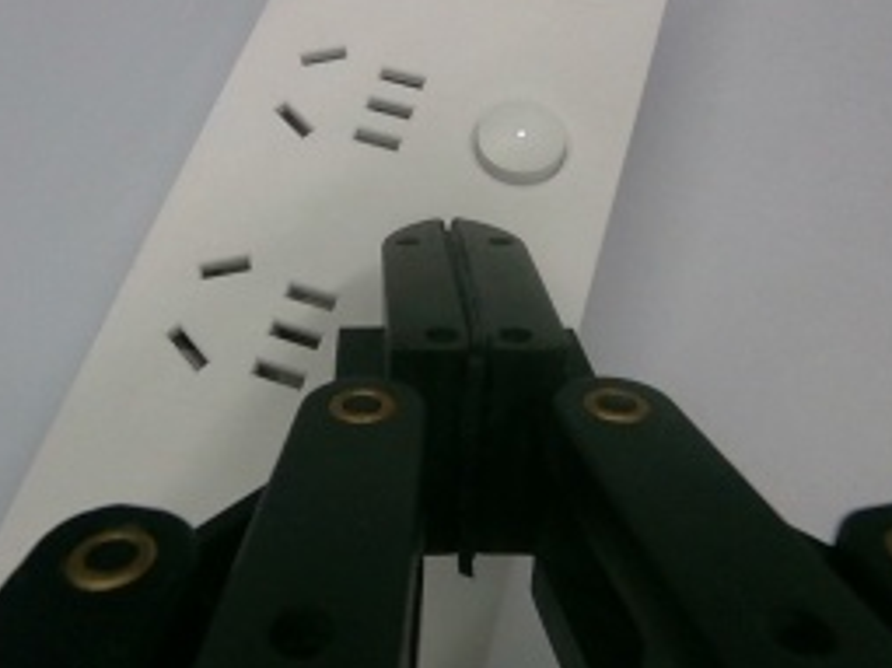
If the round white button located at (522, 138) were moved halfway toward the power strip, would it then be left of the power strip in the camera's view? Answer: no
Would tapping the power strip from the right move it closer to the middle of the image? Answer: no
